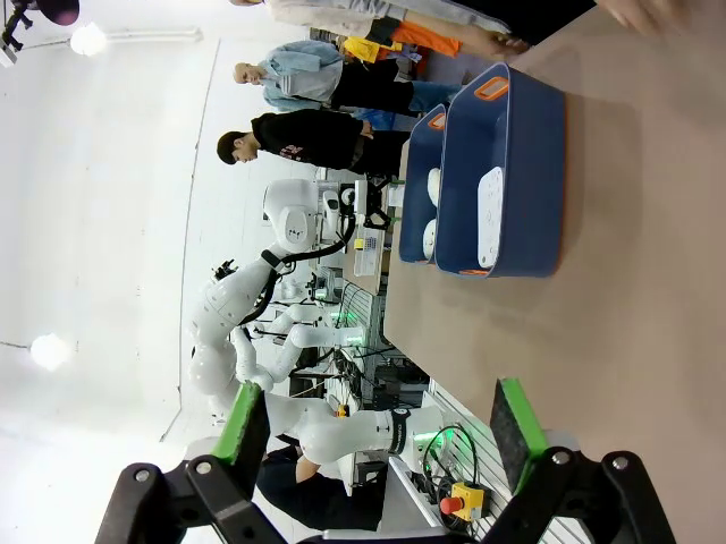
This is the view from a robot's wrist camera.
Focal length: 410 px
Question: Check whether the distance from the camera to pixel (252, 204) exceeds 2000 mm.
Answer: Yes.

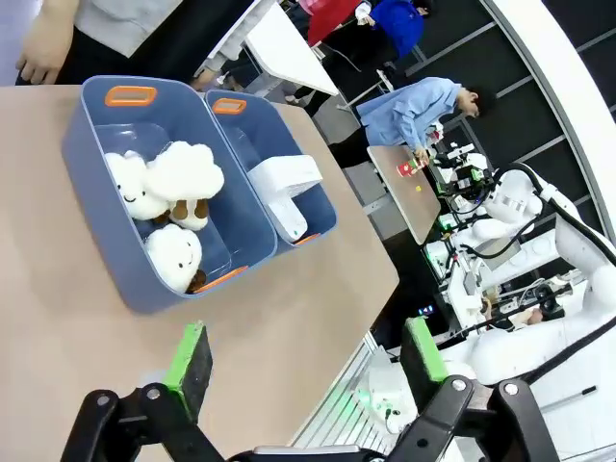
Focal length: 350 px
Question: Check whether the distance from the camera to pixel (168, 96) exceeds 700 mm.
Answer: No.

